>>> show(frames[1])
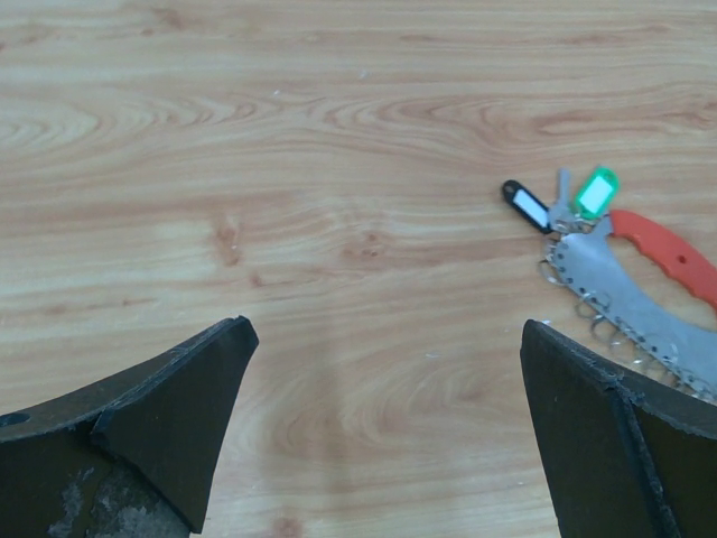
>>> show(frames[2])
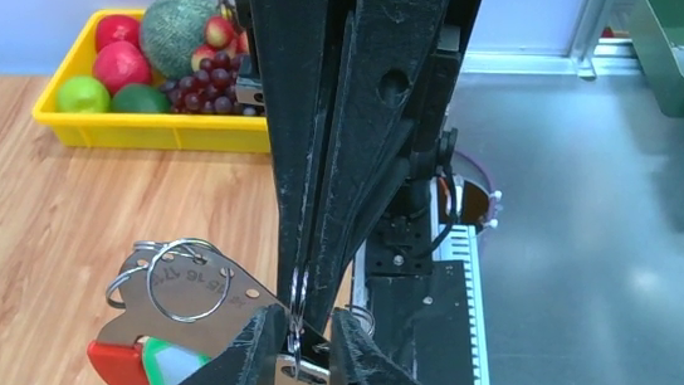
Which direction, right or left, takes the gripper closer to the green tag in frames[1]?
right
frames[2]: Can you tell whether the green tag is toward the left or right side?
left
